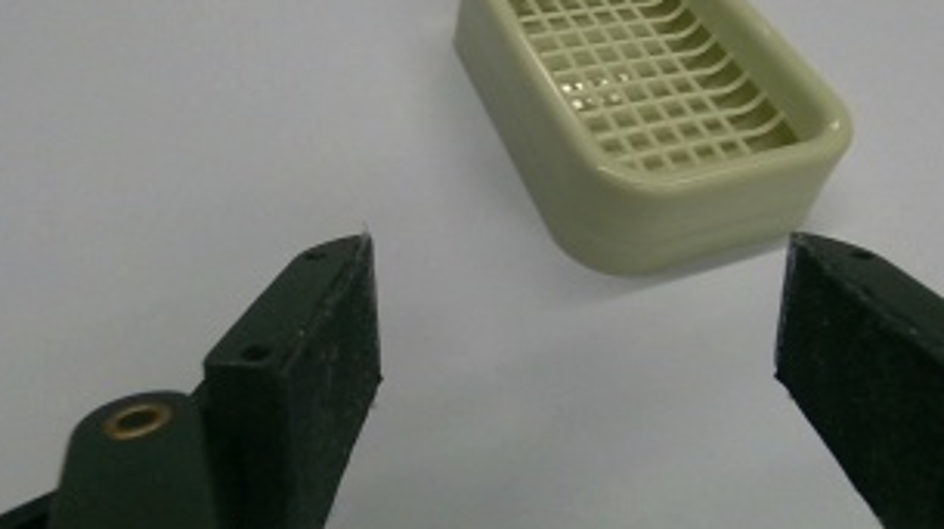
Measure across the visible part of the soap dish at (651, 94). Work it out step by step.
True size ≈ 9.1 cm
Opposite edges: (509, 151), (763, 22)
Size in the image = √((763 - 509)² + (151 - 22)²) = 285 px
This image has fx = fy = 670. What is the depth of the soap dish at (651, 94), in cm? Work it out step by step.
Distance = focal length × true size / size in the image = 670 × 9.1 / 285 = 21.4 cm
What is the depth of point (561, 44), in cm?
21.9
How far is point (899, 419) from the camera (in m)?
0.08
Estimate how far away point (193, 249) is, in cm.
17.5
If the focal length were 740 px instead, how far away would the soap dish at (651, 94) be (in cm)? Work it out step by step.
Distance = focal length × true size / size in the image = 740 × 9.1 / 285 = 23.6 cm
